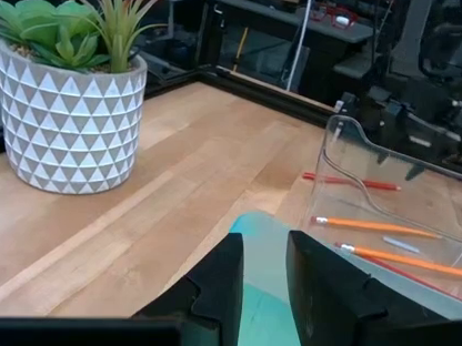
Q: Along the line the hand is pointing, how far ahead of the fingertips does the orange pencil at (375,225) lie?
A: 30.4 cm
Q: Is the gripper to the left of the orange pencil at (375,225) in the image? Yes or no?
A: yes
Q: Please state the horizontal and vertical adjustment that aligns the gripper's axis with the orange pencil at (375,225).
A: right 16.6 cm / down 13.8 cm
